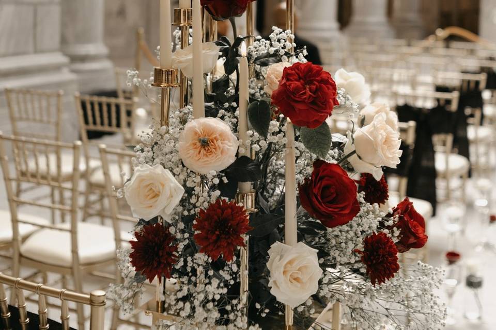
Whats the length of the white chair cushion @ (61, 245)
1.2 ft
